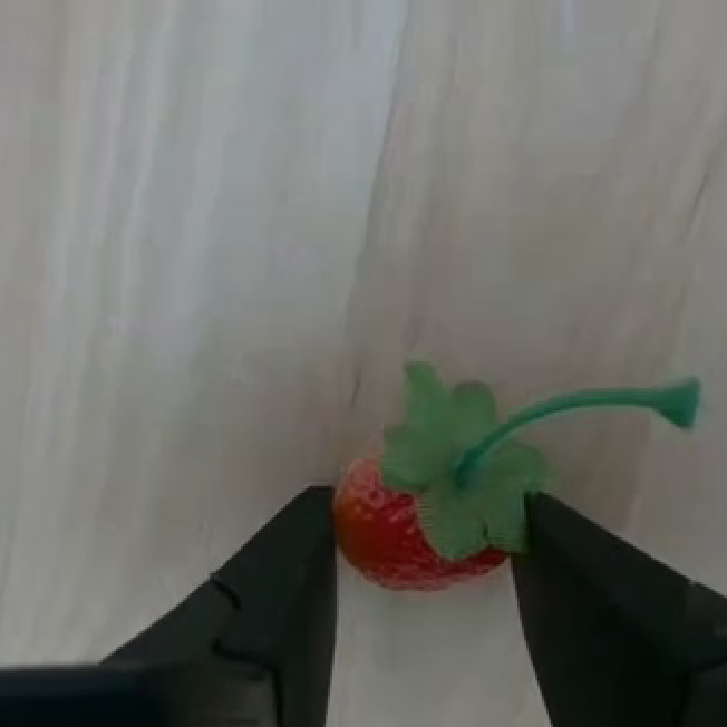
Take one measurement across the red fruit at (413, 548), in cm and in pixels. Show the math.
Real span ≈ 2.1 cm
Opposite edges: (335, 494), (460, 581)
Apparent span = sqrt((460 - 335)^2 + (581 - 494)^2) = 152 px
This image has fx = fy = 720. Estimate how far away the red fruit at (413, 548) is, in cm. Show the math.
Depth = focal length * real span / apparent span = 720 * 2.1 / 152 = 9.9 cm
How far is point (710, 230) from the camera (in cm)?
10.3
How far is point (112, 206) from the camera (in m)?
0.106
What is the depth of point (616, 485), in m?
0.110
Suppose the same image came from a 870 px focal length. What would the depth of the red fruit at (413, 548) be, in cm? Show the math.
Depth = focal length * real span / apparent span = 870 * 2.1 / 152 = 12.0 cm
